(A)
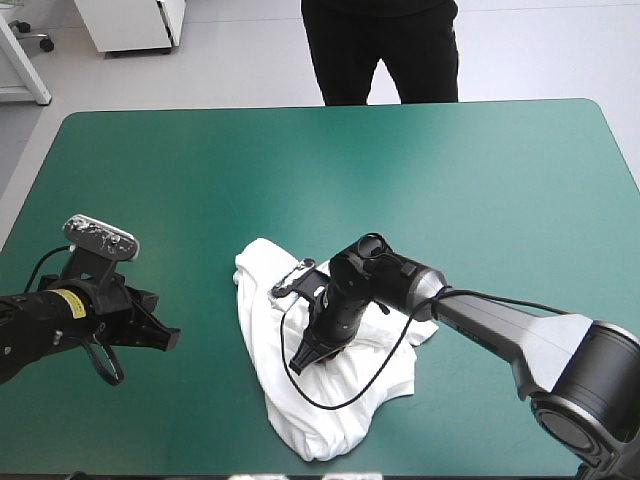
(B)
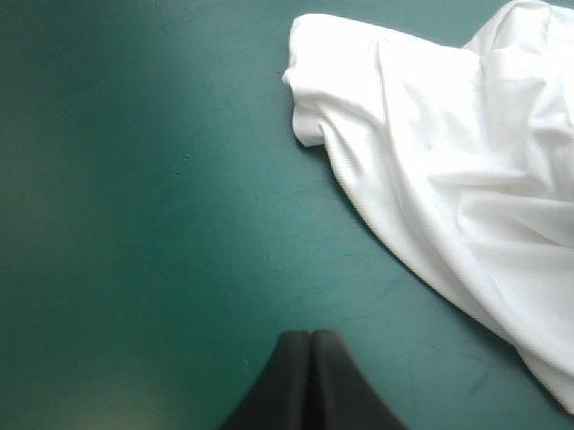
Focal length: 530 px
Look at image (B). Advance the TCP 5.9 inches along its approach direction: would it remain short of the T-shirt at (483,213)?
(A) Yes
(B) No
A
